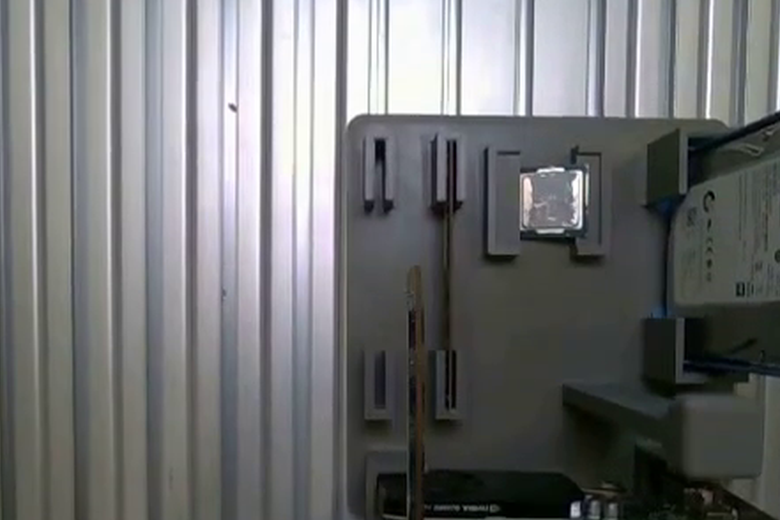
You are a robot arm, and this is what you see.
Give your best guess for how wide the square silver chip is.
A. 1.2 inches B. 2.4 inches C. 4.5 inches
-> A
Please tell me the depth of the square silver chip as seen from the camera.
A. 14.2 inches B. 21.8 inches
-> A
